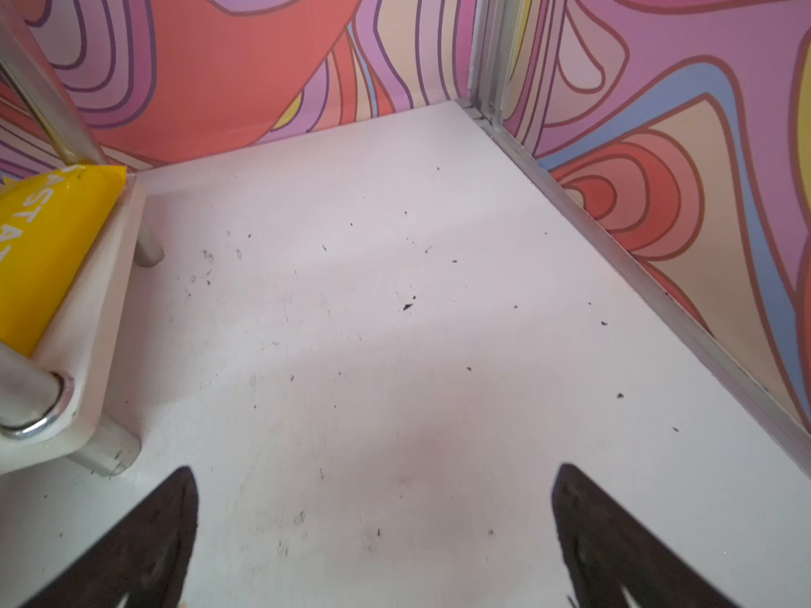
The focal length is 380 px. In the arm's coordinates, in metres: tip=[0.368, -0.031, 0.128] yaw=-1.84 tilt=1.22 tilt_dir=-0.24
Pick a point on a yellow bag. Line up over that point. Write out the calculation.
Yellow bag: at (1, 271)
Going straight down, the gripper lands at: (385, 563)
Error right in the picture ≈ -0.184 m
Error up in the picture ≈ 0.104 m
Picture right, in the arm's axes = (cos(yaw), sin(yaw)) = (cos(-1.84), sin(-1.84)) = (-0.266, -0.964)
Picture up, in the arm's axes = (-sin(yaw), cos(yaw)) = (0.964, -0.266)
Move = error right · picture right + error up · picture up = -0.184 · (-0.266, -0.964) + 0.104 · (0.964, -0.266) = (0.149, 0.150) m
Goal = tip + move = (0.368, -0.031) + (0.149, 0.150) = (0.517, 0.119) m
Distance to move = √(0.149² + 0.150²) = 0.211 m
Lined up to begin with (within 0.02 m)? 0.211 ≥ 0.02, so no
